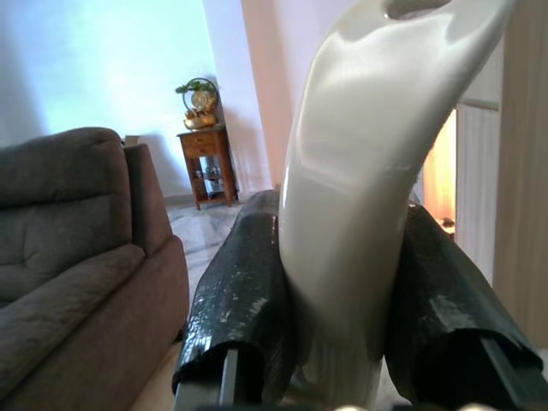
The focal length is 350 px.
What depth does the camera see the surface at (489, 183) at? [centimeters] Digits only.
103.8
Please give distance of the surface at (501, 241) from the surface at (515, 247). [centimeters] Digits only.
4.3
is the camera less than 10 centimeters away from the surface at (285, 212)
yes
